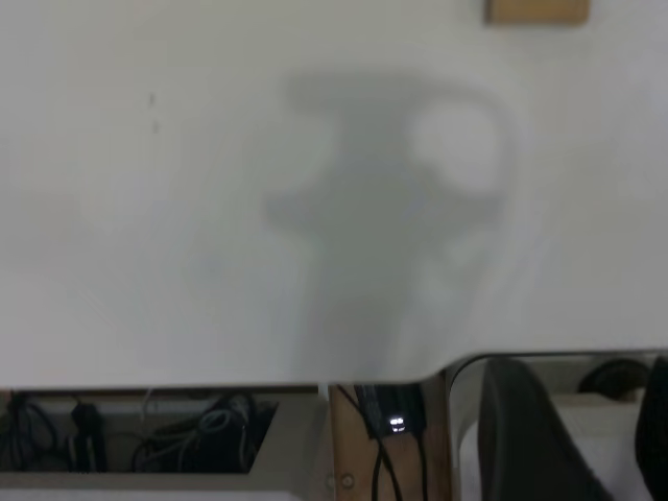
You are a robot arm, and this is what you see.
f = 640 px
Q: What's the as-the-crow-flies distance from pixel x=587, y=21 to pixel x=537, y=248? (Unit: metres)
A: 0.161 m
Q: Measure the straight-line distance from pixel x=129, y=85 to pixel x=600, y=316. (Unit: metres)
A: 0.392 m
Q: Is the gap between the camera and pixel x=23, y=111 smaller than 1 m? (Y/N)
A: Y
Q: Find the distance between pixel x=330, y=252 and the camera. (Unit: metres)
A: 0.493 m
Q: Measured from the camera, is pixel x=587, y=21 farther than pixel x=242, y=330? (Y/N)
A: N
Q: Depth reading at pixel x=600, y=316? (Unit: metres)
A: 0.482 m
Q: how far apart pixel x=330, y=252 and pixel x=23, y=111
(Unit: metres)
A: 0.258 m
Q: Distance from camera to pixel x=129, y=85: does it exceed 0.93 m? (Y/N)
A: N
